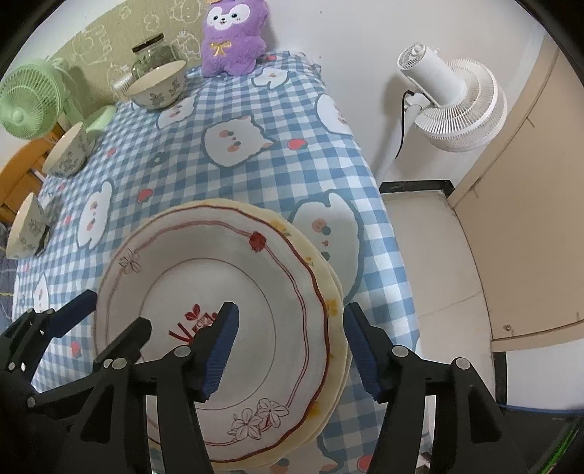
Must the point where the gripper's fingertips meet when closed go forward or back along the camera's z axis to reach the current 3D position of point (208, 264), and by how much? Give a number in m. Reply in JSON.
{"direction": "forward", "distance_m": 0.030}

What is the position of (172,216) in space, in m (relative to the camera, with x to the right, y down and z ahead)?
(-0.089, -0.025, 0.152)

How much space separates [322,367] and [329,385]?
0.015m

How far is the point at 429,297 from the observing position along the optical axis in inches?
34.44

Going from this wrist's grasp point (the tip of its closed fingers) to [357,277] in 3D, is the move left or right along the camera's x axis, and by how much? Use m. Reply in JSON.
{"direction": "right", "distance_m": 0.055}

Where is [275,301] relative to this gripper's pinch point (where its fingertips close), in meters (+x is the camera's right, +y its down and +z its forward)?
(-0.011, -0.004, 0.013)

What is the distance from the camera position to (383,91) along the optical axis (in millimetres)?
508

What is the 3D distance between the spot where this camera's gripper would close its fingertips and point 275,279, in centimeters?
2.5

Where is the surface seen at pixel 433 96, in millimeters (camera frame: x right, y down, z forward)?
(325, -351, 345)

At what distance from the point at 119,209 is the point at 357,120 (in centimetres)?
69.6

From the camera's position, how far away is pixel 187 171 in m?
0.235

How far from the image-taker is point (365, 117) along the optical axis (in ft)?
1.988

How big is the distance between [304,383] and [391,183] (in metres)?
1.083

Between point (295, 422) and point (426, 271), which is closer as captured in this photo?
point (295, 422)

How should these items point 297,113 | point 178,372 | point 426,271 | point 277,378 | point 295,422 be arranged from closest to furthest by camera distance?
point 178,372 < point 295,422 < point 277,378 < point 297,113 < point 426,271

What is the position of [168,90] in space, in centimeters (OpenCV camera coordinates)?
(-20.1, -26.4, 26.0)

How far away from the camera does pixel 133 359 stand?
95 millimetres

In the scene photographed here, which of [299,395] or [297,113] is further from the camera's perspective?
[297,113]

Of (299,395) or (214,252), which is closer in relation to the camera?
(299,395)

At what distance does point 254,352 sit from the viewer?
0.137 metres

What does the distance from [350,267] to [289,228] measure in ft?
0.232

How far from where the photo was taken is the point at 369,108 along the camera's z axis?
572 mm

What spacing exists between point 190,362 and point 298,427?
0.074 m

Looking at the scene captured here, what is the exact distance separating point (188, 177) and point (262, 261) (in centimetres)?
16.1

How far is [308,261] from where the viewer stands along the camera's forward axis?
0.447 ft

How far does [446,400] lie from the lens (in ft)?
0.172

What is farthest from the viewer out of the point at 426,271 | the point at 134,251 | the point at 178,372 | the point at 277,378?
the point at 426,271
